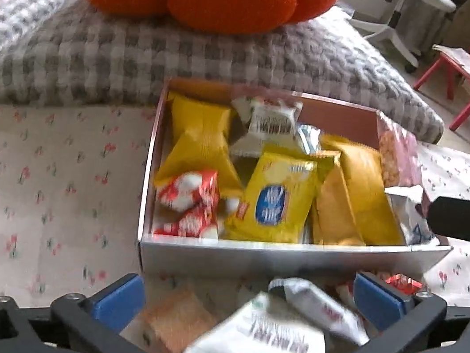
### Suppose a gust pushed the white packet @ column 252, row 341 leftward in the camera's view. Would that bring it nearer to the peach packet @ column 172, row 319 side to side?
yes

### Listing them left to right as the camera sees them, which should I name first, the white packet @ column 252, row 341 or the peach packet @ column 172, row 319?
the peach packet

